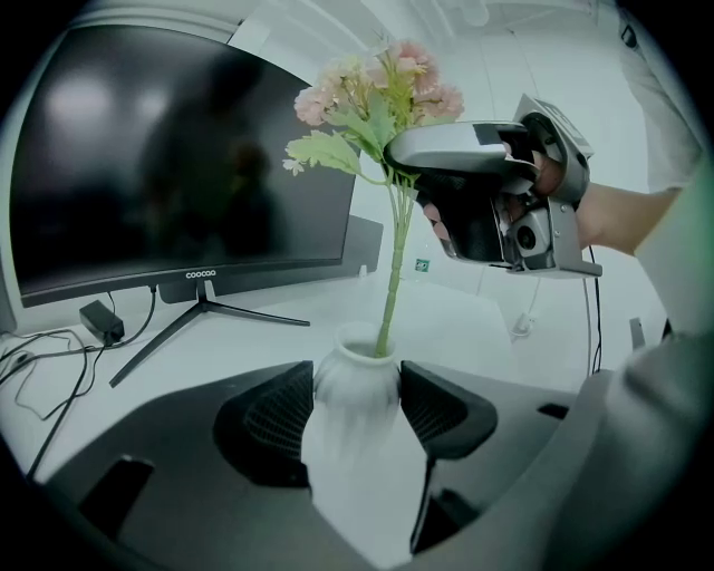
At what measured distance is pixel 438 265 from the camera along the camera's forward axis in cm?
80.1

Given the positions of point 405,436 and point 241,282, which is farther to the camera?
point 241,282

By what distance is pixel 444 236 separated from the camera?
128 mm

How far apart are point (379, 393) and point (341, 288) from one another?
478 millimetres

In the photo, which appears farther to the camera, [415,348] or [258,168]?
[415,348]

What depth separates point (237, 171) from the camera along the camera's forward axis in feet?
0.608

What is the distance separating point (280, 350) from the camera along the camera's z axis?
233 mm

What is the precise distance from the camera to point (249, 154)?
18.7 centimetres

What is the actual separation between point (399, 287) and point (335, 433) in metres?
0.627

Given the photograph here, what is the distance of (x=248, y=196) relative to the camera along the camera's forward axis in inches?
8.43

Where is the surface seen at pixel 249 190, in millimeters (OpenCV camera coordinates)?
(-166, -142, 211)

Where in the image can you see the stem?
[393, 267]

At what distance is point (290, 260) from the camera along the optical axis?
0.320 metres

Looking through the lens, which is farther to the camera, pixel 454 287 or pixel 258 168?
pixel 454 287

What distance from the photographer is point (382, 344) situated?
92 millimetres

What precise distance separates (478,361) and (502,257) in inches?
9.96

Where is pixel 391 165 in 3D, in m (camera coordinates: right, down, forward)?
(0.022, -0.079, 0.099)

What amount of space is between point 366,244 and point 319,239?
15.21 inches

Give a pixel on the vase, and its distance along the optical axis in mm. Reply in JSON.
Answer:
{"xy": [355, 386], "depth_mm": 77}
